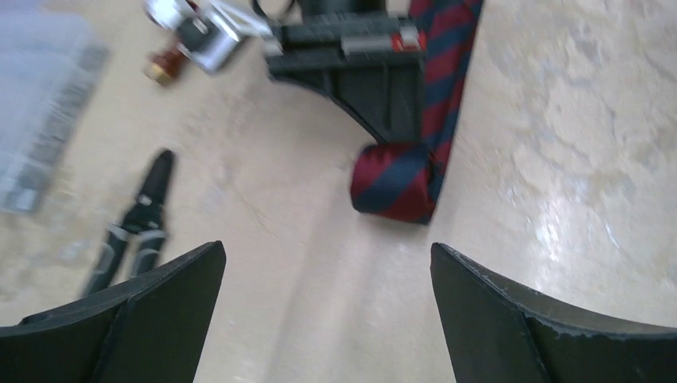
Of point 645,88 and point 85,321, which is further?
point 645,88

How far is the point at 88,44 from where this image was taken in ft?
1.128

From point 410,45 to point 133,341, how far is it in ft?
0.629

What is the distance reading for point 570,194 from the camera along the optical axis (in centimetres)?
24.5

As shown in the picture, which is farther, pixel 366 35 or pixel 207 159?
pixel 207 159

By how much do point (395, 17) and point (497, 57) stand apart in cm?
14.3

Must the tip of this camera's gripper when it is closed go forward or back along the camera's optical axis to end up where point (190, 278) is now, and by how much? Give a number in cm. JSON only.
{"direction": "back", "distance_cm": 3.3}

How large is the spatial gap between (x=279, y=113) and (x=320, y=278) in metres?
0.148

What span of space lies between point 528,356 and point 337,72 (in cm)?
19.4

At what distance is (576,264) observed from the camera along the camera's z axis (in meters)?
0.228

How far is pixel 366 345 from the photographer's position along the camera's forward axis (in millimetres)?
230

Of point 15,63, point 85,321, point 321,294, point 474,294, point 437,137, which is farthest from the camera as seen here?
point 15,63

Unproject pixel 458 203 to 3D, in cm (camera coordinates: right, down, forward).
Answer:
(8.5, 0.8, 25.4)

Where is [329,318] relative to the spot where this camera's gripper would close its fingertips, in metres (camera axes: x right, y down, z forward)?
(-0.002, 0.063, 0.092)

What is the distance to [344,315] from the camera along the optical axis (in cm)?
23.9

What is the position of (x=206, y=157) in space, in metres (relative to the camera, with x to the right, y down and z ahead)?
(-0.119, -0.031, 0.301)

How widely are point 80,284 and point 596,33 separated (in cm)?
47.2

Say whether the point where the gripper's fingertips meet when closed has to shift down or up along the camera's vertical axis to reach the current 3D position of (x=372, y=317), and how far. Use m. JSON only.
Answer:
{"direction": "down", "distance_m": 0.061}

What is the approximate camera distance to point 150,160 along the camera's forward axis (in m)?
0.308

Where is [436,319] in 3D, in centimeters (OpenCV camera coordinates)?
(6.2, 8.5, 23.0)

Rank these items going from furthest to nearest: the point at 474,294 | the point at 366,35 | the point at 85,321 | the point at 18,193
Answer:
the point at 18,193, the point at 366,35, the point at 474,294, the point at 85,321

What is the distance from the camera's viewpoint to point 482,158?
0.264 meters

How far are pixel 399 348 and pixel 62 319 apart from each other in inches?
7.81

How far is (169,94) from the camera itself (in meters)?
0.332

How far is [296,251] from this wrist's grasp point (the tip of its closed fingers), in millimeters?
117

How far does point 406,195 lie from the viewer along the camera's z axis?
212mm
